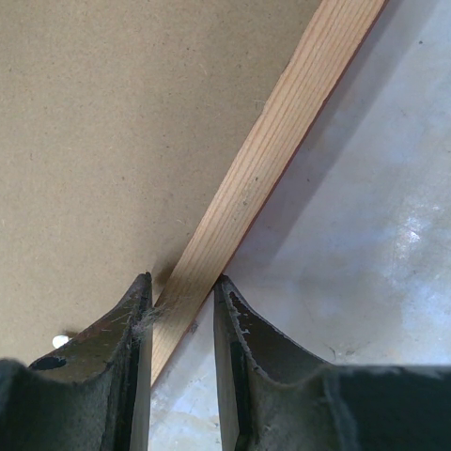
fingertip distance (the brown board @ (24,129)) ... 8.7 centimetres
